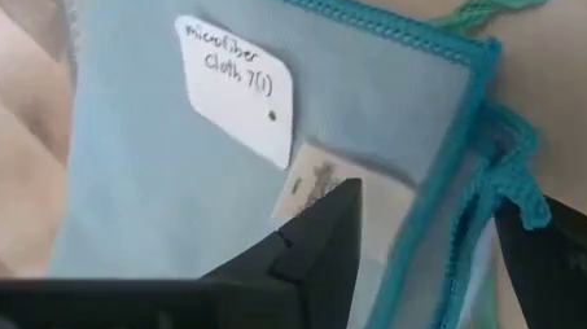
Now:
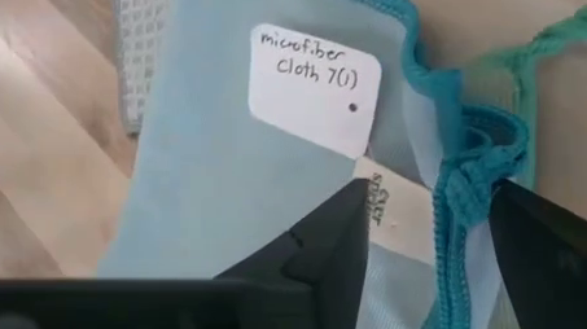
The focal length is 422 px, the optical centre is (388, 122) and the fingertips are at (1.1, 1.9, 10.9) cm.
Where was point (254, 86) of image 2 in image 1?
[189, 78]
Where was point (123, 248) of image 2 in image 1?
[72, 251]
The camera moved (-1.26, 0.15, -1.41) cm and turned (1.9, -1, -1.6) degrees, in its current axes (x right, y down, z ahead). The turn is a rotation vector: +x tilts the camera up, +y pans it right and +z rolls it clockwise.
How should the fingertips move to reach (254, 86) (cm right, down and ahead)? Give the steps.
Match in image 1: (189, 78)
Lens distortion: small
Without the rotation = (189, 78) rotated by (-1.9, 1, 1.6) degrees = (200, 87)
Parallax in x = 200 − 254 = -54 px
Pixels from centre = 200 − 388 = -188 px
Depth = (focal length × move right − pixels from centre × move ahead) ÷ parallax = (422 × (-1.26) − (-188) × (-1.41)) ÷ (-54) = (-531.72 − 265.08) ÷ (-54) = -796.8 ÷ (-54) = 14.8 cm
Right of the camera = (x − centre x) × depth ÷ focal length = (254 − 388) × 14.8 ÷ 422 = -4.7 cm
Down from the camera = (y − centre y) × depth ÷ focal length = (86 − 122) × 14.8 ÷ 422 = -1.3 cm
From the fingertips = (right, down, depth) − fingertips = (-4.7, -1.3, 14.8) − (1.1, 1.9, 10.9) = (-5.8, -3.2, 3.9) cm
Between the fingers? no
